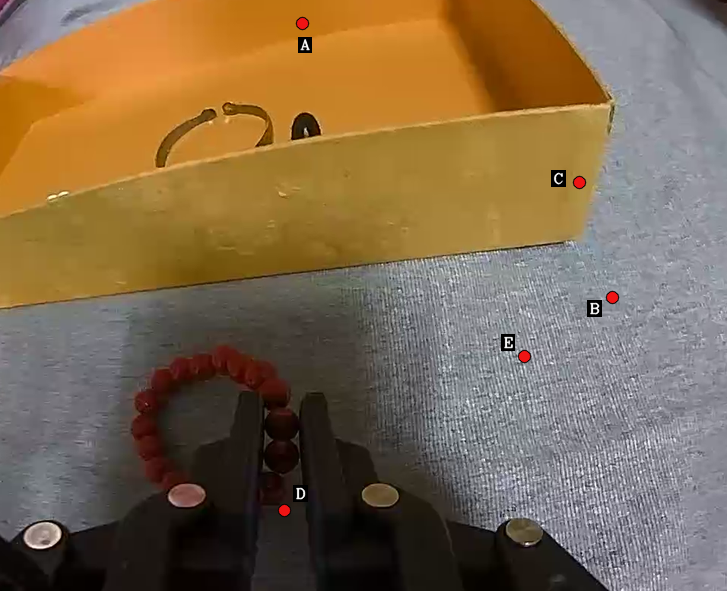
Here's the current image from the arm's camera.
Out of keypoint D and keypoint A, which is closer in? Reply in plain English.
Of keypoint D and keypoint A, the one in front from the camera's view is keypoint D.

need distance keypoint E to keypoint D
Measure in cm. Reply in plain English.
Between keypoint E and keypoint D, the distance is 9.0 cm.

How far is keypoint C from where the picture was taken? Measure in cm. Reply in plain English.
The estimated depth of keypoint C from the camera is 13.9 cm.

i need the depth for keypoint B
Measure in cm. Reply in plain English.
Keypoint B lies at roughly 15.6 cm from the camera.

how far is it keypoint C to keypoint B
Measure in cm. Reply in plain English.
The distance separating keypoint C and keypoint B is roughly 4.6 cm.

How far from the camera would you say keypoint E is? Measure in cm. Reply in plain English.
The camera sees keypoint E at a depth of 14.8 cm.

